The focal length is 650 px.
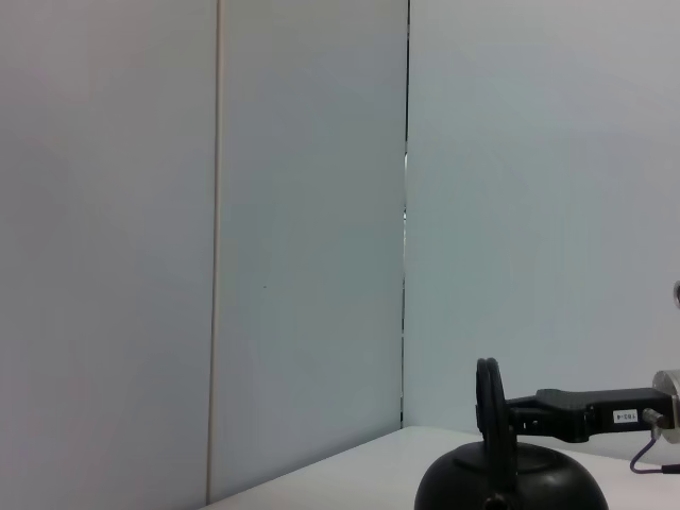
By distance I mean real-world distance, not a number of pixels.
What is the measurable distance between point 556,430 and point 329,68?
505mm

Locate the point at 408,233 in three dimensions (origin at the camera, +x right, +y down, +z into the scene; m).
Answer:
(0.113, -0.036, 0.965)

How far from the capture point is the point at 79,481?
52.0 centimetres

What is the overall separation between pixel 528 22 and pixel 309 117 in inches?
13.64

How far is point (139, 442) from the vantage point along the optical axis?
566mm

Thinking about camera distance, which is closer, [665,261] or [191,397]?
[191,397]

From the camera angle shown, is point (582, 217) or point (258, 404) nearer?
point (258, 404)

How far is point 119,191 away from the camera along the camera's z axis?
54.2 centimetres

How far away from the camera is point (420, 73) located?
96.1 cm

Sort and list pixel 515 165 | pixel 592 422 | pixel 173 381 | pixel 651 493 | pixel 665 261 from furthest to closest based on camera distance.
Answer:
pixel 515 165, pixel 665 261, pixel 651 493, pixel 173 381, pixel 592 422

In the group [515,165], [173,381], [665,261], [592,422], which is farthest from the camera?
[515,165]

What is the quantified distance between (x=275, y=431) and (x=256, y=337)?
11.3 centimetres

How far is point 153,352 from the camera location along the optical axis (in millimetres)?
576

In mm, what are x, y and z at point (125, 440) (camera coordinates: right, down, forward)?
(-176, 156, 555)

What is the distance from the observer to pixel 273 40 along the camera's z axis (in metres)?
0.704

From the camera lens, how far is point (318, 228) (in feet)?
2.558

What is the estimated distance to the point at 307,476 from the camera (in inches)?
28.28

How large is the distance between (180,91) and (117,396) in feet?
0.905

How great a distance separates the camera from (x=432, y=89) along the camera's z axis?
95.0 centimetres

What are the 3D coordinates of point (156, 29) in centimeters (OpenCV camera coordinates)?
(-15.3, -20.0, 57.0)

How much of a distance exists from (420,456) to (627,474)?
235 millimetres

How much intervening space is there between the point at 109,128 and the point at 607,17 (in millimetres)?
635
